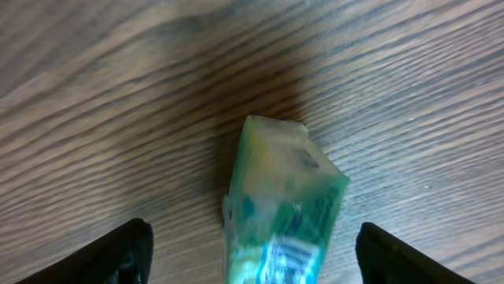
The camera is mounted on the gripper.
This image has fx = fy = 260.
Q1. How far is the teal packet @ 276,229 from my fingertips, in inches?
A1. 0.9 inches.

